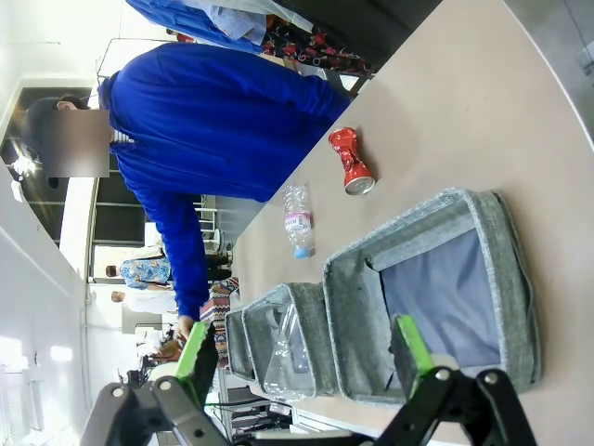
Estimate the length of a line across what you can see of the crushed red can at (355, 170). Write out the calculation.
Physical size: about 12.2 cm
Opposite edges: (341, 129), (363, 194)
Size in the image = sqrt((363 - 341)^2 + (194 - 129)^2) = 69 px
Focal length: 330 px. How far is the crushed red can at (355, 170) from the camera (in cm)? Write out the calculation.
Distance = focal length * physical size / size in the image = 330 * 12.2 / 69 = 58.3 cm
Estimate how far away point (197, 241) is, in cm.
107.2
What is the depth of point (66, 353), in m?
3.678
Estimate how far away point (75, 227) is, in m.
4.972
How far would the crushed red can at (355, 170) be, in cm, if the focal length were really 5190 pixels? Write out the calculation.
Distance = focal length * physical size / size in the image = 5190 * 12.2 / 69 = 917.7 cm
